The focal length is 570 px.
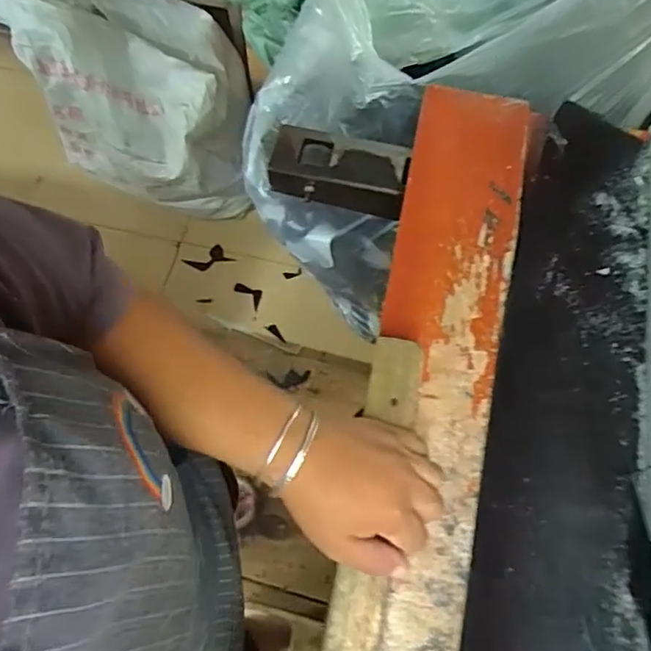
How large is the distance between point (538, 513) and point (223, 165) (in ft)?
3.967

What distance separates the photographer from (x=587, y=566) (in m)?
0.451

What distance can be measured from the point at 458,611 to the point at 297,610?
2.968 ft

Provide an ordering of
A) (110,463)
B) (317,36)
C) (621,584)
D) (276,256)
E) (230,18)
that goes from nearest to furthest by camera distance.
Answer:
(110,463) < (621,584) < (317,36) < (230,18) < (276,256)

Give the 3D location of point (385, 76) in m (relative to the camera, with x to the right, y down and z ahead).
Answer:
(0.069, -0.288, 0.635)

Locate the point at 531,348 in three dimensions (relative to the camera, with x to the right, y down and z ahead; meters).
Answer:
(0.185, 0.020, 0.502)

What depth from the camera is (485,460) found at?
1.528 feet

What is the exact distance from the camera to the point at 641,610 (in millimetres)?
440

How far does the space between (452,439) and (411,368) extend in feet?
0.240

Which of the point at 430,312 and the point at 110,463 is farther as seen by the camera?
the point at 430,312

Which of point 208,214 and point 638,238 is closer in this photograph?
point 638,238

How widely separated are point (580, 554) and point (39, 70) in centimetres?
139.9

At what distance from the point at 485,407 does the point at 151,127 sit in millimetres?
1170

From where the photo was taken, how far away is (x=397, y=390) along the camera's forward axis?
17.51 inches

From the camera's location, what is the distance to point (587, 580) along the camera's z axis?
448 mm

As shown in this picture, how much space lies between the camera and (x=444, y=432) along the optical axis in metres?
0.473

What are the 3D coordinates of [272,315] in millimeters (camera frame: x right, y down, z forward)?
(-149, -30, 1619)

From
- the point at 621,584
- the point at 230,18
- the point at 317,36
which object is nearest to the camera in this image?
the point at 621,584

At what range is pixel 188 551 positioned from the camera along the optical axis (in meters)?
0.302

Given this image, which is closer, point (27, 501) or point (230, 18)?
point (27, 501)

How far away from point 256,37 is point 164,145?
1.284 ft

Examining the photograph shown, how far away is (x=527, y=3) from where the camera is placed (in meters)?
0.622

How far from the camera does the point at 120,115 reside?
4.326 feet
